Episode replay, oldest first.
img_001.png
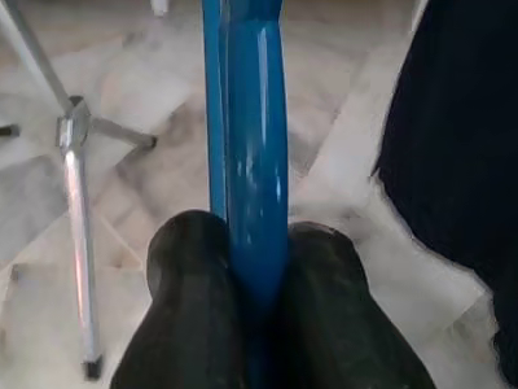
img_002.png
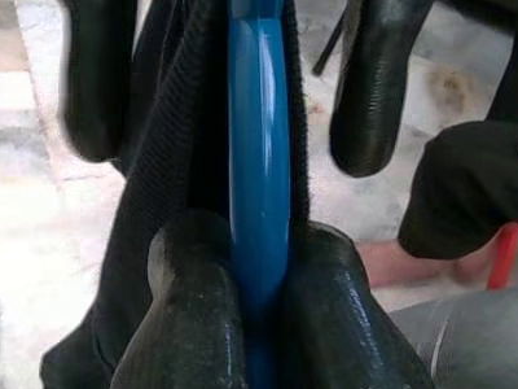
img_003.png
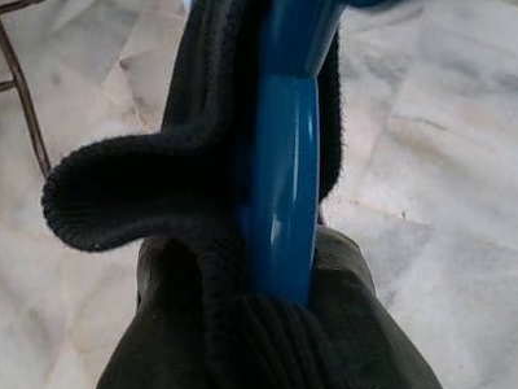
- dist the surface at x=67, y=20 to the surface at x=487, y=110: 93 centimetres
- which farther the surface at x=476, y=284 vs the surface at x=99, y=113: the surface at x=99, y=113
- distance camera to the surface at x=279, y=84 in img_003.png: 7 centimetres
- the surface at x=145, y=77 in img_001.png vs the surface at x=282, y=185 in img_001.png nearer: the surface at x=282, y=185 in img_001.png
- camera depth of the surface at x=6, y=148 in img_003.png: 104 centimetres
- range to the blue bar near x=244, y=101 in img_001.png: 8 centimetres
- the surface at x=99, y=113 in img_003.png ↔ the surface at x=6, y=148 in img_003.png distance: 20 centimetres
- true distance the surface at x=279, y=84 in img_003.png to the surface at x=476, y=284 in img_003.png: 83 centimetres
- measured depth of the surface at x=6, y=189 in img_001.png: 93 centimetres
